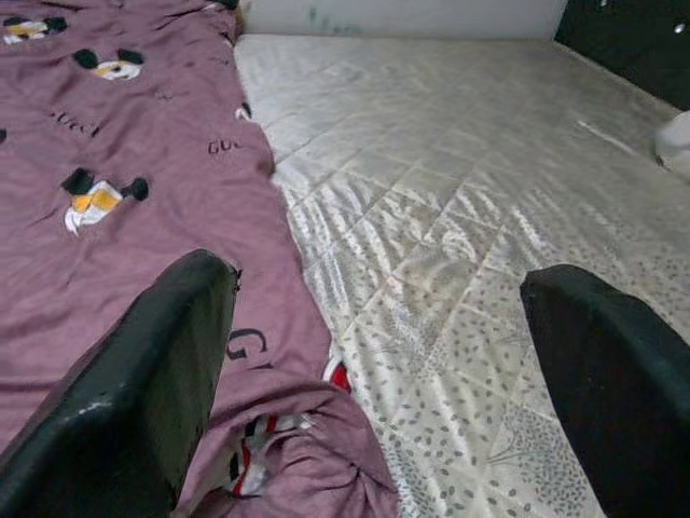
How far off is the point at <398, 144> from the point at <460, 186>? (in inches) Leave out the unit.
6.3
camera to the point at <398, 144> distance pls
(in inches) Leave out the unit.
33.2
how far away is the point at <229, 494> from the camera in this shot
(in inches) Leave out the unit.
14.1
